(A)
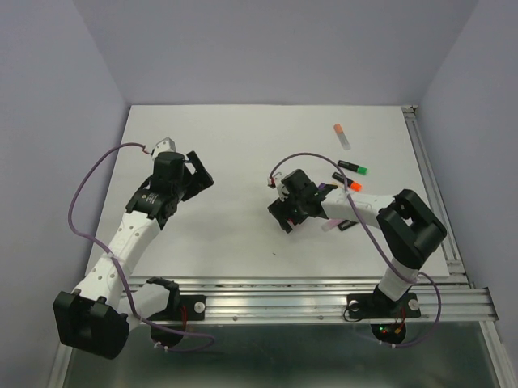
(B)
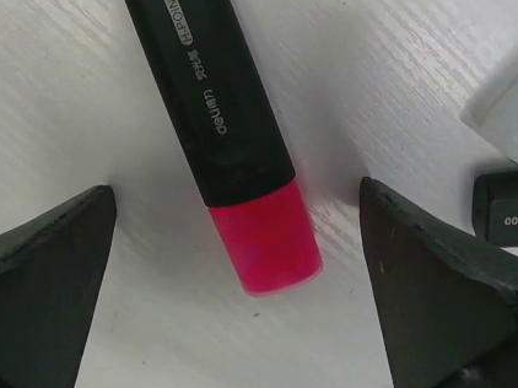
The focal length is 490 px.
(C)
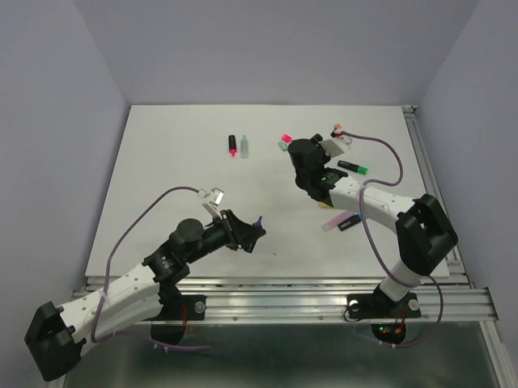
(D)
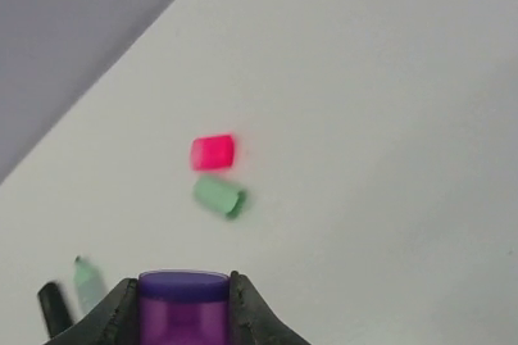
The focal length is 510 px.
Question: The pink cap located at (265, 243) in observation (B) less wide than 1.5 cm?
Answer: no

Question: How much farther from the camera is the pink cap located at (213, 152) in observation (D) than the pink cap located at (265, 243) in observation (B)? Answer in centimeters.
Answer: 24.1 cm

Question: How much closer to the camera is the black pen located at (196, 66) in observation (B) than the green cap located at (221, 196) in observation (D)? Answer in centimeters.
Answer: 23.9 cm

